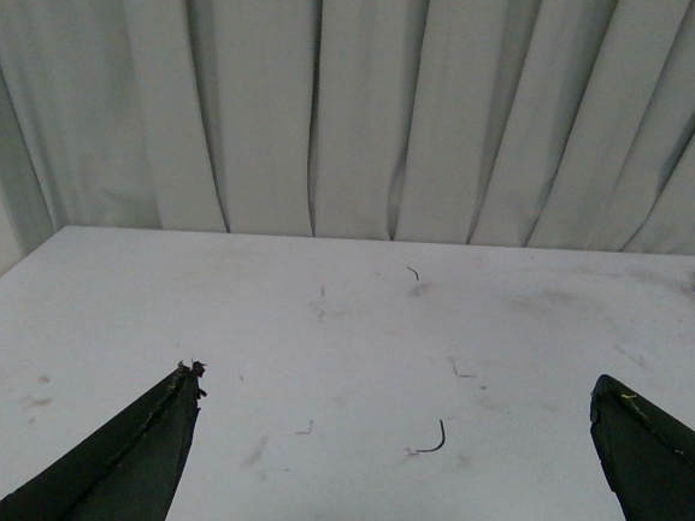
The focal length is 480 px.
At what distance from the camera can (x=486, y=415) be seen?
16.95 inches

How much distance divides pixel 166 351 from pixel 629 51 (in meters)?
0.592

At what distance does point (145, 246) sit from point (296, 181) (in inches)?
9.21

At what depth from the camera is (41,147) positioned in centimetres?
62.8

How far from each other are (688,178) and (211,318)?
0.630 metres

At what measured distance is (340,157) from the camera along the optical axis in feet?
2.054

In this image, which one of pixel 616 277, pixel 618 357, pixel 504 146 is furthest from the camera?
pixel 616 277

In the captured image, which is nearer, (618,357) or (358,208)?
(618,357)

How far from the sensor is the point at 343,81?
1.861 feet

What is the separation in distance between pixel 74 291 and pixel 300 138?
333 millimetres

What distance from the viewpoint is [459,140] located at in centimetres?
60.1

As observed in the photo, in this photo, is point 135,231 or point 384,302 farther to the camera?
point 135,231

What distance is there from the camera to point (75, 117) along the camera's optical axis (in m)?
0.605

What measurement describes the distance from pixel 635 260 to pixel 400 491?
53.4 centimetres

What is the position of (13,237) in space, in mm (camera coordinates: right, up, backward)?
(-437, 30, -622)

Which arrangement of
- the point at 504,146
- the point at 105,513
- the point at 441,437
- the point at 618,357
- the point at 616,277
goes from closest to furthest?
the point at 105,513
the point at 441,437
the point at 618,357
the point at 504,146
the point at 616,277

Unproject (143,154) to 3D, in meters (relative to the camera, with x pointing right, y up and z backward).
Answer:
(-0.275, 0.143, -0.649)

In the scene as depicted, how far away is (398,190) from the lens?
659mm

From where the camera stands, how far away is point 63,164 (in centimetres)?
64.8

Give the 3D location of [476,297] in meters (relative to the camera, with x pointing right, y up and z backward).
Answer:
(0.160, -0.046, -0.596)

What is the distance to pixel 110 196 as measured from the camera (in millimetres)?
690

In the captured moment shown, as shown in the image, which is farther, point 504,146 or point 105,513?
point 504,146

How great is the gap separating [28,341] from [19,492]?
52.3 cm
